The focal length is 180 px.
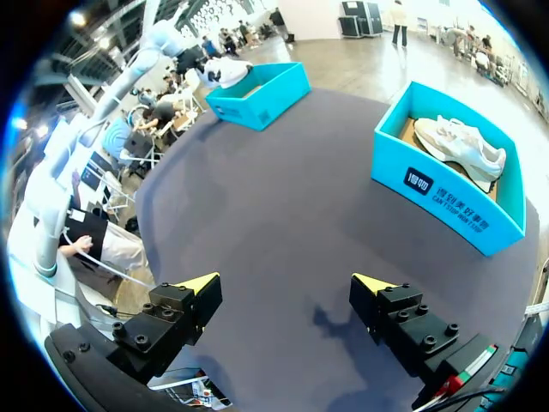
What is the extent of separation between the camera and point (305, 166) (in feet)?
1.506

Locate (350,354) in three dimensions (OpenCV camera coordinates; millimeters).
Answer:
(118, 265, 242)

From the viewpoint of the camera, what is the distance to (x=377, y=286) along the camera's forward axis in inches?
3.34

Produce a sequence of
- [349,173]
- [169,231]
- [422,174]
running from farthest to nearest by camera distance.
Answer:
[169,231]
[349,173]
[422,174]

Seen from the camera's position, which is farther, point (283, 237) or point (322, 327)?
point (283, 237)

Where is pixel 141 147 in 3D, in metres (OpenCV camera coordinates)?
(-2.134, -0.942, 1.903)

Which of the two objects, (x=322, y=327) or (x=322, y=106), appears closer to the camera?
(x=322, y=327)

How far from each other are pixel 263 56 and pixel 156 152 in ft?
12.839

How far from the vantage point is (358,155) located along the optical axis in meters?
0.421

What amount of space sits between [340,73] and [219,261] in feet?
9.893

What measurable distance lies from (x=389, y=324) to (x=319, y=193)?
14.48 inches

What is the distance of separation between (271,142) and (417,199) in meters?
0.445

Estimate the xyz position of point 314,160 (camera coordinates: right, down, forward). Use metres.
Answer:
(0.073, -0.134, 0.459)

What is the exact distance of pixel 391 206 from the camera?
341 mm

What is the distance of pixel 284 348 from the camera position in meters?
0.283

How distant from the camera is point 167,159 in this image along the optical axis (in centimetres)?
79.5

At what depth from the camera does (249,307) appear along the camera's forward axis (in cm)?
34.3

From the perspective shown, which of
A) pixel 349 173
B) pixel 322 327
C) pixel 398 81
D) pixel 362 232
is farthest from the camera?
pixel 398 81

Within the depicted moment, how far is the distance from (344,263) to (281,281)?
131 mm

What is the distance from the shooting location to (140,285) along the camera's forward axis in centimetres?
155.2

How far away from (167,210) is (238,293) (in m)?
0.453

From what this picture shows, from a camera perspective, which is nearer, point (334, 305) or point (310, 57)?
point (334, 305)

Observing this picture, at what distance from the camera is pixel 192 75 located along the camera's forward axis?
76.56 inches
